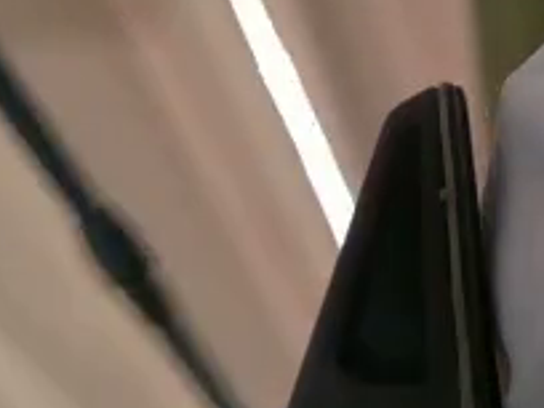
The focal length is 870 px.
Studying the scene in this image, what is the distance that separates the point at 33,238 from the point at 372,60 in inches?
15.75

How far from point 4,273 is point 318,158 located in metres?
0.358

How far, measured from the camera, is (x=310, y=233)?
96.6cm

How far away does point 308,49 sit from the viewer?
800 mm

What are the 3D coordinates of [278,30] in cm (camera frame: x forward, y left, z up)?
(78.3, -0.8, 15.8)

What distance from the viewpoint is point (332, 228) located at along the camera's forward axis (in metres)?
0.961

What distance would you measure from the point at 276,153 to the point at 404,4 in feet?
0.672

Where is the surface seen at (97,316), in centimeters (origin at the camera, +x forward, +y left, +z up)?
(104.3, 19.4, -12.6)

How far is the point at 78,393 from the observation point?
1139mm

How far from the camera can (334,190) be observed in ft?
3.046

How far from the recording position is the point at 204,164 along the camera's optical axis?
88.3 cm

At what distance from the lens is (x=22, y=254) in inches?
37.68

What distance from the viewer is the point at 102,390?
1.142 metres

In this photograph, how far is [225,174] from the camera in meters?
0.895

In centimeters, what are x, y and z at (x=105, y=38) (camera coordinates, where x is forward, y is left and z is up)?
(76.9, 14.0, 14.4)
